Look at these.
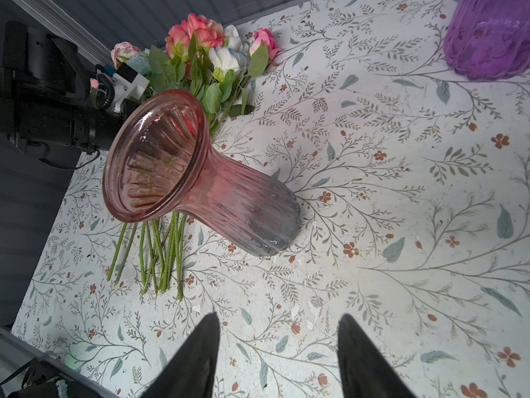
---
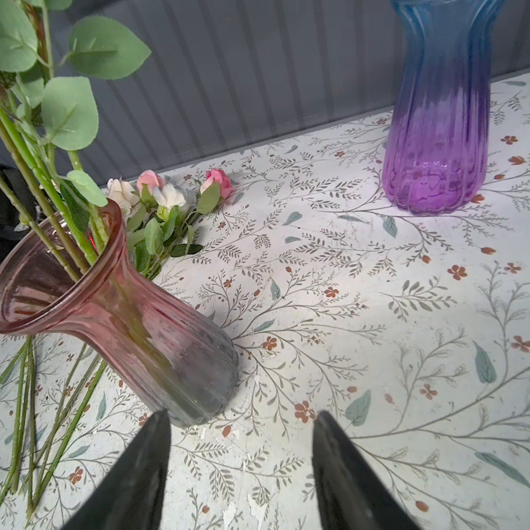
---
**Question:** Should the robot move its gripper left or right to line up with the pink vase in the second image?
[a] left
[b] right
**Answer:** [a]

